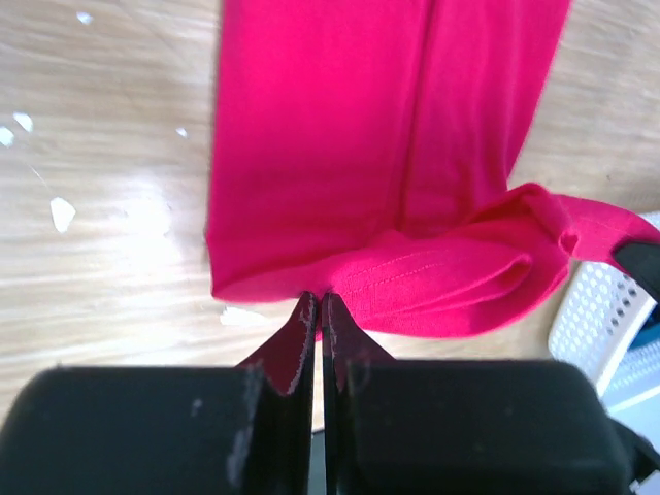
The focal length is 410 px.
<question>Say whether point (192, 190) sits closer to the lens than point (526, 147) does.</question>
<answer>yes</answer>
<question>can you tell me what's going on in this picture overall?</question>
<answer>a bright pinkish-red piece of fabric is spread on a light wood-look surface, with one corner folded over and pulled up toward the right. dark gripper fingers come in from the bottom, and another dark gripper seems to be holding the cloth at the right edge. there's also a white item full of holes on the right and a few small pale flecks on the left.</answer>
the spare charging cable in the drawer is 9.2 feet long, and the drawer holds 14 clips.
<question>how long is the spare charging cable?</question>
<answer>the spare charging cable is 9.2 feet long.</answer>
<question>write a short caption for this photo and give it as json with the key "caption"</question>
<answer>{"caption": "grippers handling a bright pinkish-red cloth on a wood-look surface"}</answer>
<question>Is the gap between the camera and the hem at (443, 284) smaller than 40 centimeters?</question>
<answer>yes</answer>
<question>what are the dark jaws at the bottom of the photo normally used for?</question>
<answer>gripping and picking things up</answer>
